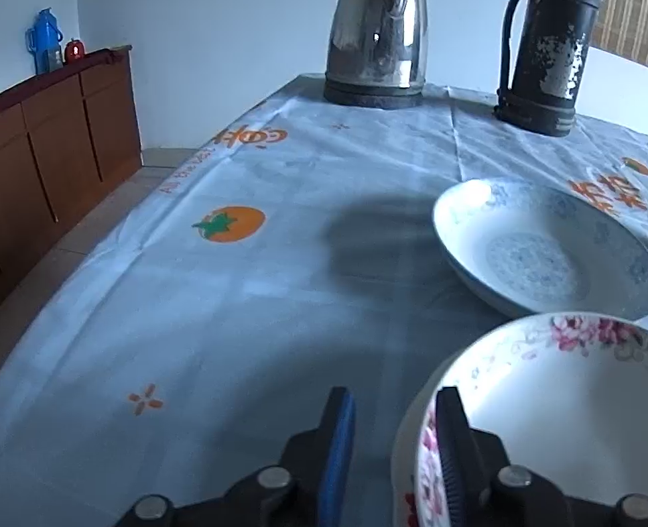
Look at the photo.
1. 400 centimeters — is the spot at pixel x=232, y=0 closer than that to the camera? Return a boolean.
True
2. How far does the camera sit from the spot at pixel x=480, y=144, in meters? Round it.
0.47 meters
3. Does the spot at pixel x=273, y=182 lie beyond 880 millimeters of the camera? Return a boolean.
False
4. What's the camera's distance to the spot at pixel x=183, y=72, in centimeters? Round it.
200 centimeters
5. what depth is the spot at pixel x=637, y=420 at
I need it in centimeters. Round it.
15 centimeters
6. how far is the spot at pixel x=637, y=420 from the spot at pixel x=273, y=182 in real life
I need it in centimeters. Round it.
34 centimeters
